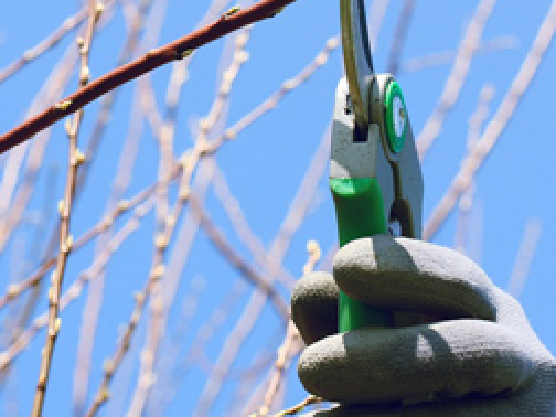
From the pruning shears seen at <367, 140>, how far is the green plastic handle grip seen at <358, 226>?

3.2 cm

What distance is the green plastic handle grip seen at <358, 226> from the camera at?

69.3 cm

I'm checking: the pruning shears seen at <367, 140> further than 40 cm from the camera?

yep

Give the 3D distance separating the surface at <420, 312> and the surface at <389, 358>.

3.5 cm

